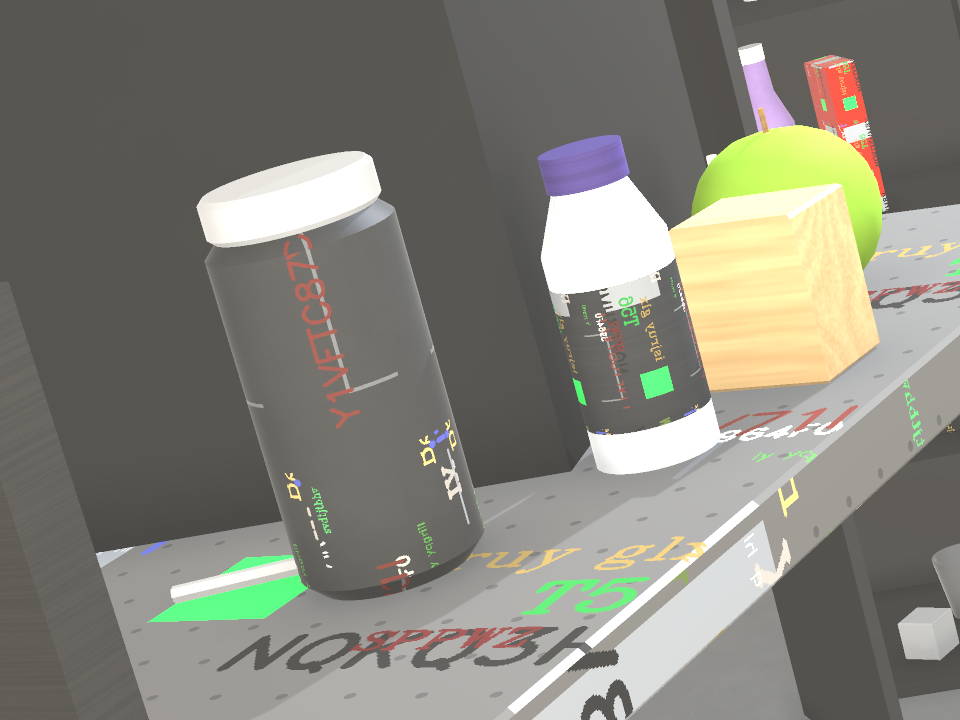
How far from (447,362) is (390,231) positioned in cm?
10.7

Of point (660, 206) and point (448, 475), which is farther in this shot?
point (660, 206)

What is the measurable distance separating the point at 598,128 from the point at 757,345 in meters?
0.131

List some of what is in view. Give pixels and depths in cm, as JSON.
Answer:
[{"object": "jar", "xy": [340, 376], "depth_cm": 81.5}]

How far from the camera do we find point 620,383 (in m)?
0.887

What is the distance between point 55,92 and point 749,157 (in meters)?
0.287

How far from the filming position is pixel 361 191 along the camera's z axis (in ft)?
2.681

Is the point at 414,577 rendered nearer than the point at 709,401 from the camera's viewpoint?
Yes

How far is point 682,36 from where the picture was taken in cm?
260.6

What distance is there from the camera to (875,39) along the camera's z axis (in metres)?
3.043

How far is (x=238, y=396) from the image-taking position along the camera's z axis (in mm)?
949

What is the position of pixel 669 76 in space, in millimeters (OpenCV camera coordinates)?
(86, -128, 1151)

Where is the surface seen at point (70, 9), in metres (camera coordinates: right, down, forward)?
(-0.148, -0.127, 0.921)

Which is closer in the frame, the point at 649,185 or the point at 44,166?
the point at 44,166

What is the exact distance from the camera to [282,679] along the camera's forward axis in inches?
30.94

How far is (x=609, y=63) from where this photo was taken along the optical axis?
106.3 centimetres

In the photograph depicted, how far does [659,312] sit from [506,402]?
7.1 cm

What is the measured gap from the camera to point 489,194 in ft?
2.944
